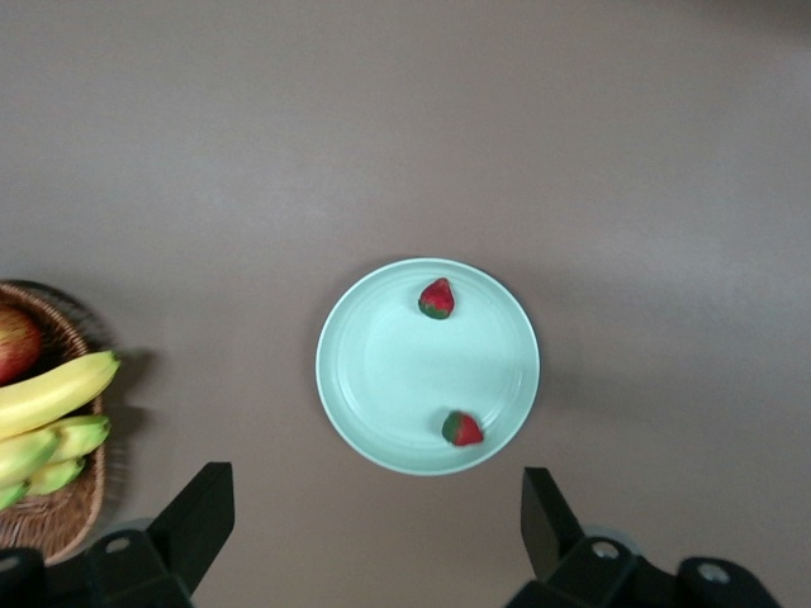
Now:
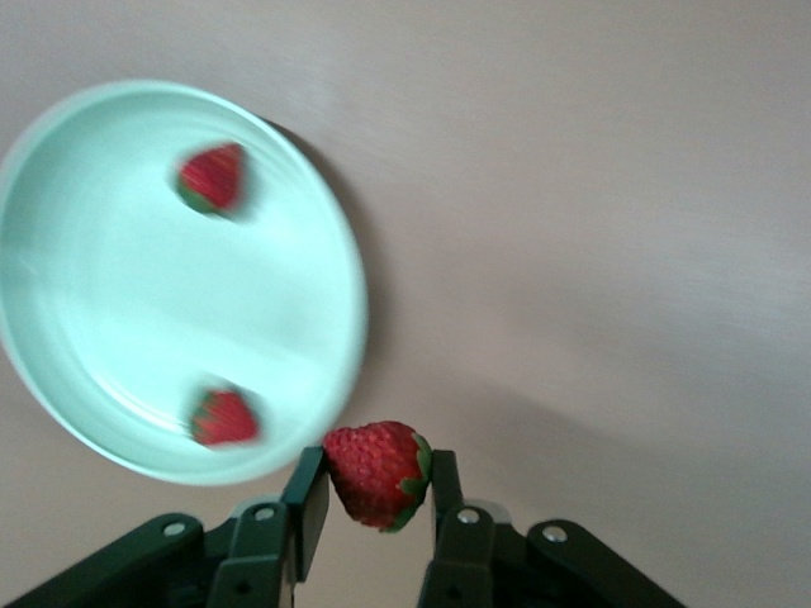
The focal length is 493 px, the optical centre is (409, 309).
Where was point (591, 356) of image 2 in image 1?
[649, 341]
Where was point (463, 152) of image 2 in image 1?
[562, 255]
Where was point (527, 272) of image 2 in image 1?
[608, 307]
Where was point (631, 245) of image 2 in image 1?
[655, 280]
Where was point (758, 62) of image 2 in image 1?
[689, 185]
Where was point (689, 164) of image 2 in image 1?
[672, 236]
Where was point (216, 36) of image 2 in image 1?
[418, 224]
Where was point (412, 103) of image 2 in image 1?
[531, 237]
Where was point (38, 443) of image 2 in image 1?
[334, 484]
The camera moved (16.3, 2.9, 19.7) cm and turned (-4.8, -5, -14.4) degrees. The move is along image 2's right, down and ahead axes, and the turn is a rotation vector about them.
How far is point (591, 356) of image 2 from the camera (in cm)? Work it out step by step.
Same point in image 1: (649, 341)
Lens distortion: small
Without the rotation = (649, 341) rotated by (4.8, 5, 14.4) degrees = (691, 367)
Shift in x = 691 - 591 = 100 px
Pixels from centre = 691 - 409 = 282 px
Depth = (focal length * move right - pixels from centre * move ahead) / shift = (493 * 16.3 - 282 * 19.7) / 100 = (8035.9 - 5555.4) / 100 = 2480.5 / 100 = 24.8 cm
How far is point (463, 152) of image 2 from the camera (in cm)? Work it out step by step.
Same point in image 1: (562, 255)
Lens distortion: small
Without the rotation = (562, 255) rotated by (4.8, 5, 14.4) degrees = (626, 258)
Shift in x = 626 - 463 = 163 px
Pixels from centre = 626 - 409 = 217 px
Depth = (focal length * move right - pixels from centre * move ahead) / shift = (493 * 16.3 - 217 * 19.7) / 163 = (8035.9 - 4274.9) / 163 = 3761 / 163 = 23.1 cm
